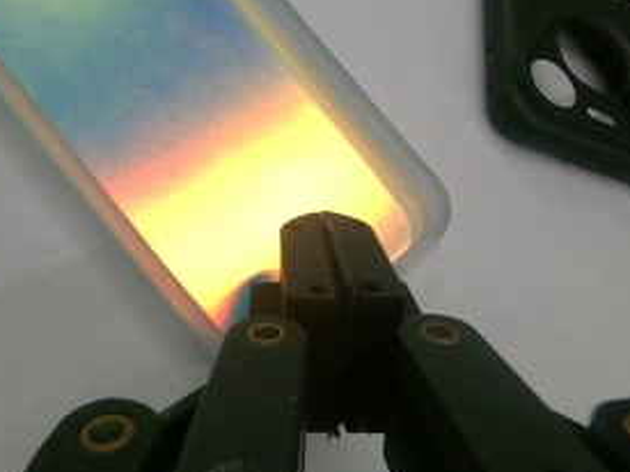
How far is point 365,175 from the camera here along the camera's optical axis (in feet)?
0.447

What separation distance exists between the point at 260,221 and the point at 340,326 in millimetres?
47

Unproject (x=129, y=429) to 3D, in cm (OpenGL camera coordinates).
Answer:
(-2.2, -2.2, -5.5)

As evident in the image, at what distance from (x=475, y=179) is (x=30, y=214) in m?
0.119

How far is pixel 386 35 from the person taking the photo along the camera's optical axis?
6.20 inches

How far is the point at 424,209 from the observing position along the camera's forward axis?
0.460ft

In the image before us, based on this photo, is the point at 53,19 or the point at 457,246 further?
the point at 457,246

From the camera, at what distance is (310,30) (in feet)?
0.481

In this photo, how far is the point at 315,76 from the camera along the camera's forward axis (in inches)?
5.56

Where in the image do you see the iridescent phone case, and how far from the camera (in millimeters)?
(163, 122), 119 millimeters

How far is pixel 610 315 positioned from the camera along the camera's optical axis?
6.03 inches

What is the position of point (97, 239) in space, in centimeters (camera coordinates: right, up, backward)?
(-4.7, -0.1, -10.4)

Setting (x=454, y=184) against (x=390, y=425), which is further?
(x=454, y=184)

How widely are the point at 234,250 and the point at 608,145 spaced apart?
0.122 meters

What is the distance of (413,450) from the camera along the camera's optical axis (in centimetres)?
7.1

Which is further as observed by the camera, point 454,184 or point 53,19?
point 454,184

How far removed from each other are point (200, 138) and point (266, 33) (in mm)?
41

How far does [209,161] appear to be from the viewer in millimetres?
120
